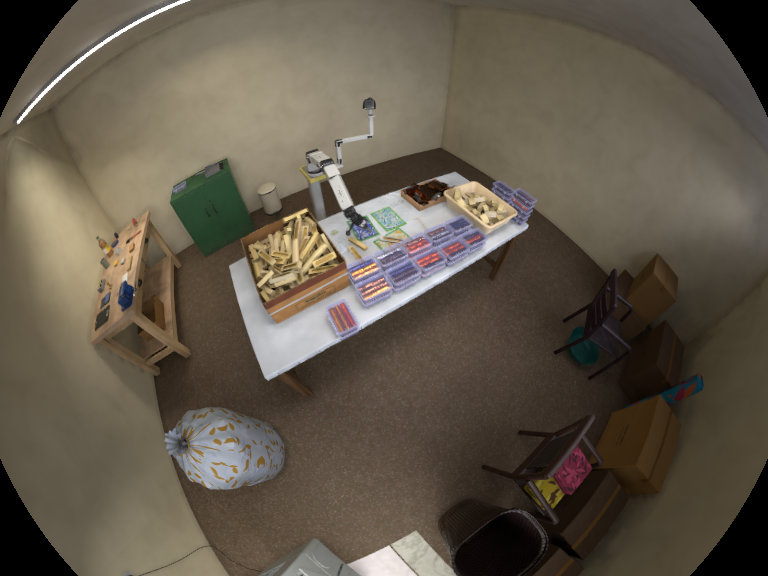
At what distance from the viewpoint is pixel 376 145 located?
342.8 cm

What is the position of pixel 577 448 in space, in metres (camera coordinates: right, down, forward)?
(1.154, 0.957, 0.979)

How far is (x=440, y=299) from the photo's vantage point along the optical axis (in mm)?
2270

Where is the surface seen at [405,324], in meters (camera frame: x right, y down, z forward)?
(0.182, 0.310, 2.130)

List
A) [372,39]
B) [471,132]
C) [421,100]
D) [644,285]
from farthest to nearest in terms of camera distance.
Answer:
[471,132] > [421,100] > [372,39] > [644,285]

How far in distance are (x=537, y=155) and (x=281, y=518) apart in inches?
184.31

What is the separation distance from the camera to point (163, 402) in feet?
5.226

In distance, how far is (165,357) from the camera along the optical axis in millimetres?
1854

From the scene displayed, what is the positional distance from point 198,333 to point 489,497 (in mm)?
2935

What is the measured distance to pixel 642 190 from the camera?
1.578 m

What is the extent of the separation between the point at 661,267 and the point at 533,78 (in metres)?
2.664

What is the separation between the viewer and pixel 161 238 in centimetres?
214.4

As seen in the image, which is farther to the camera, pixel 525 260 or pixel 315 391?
pixel 525 260

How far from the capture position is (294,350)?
1.215 metres

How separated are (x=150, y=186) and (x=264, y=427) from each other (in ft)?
9.430

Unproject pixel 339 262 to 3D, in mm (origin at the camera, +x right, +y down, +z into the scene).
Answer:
(-250, -143, 1401)

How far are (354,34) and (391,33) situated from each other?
21.07 inches

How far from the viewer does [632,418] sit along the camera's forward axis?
1.166 m

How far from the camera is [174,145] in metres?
1.777

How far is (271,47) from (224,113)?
35.18 inches

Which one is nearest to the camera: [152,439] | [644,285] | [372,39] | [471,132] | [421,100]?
[152,439]

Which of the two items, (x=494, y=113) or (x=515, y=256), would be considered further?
(x=494, y=113)
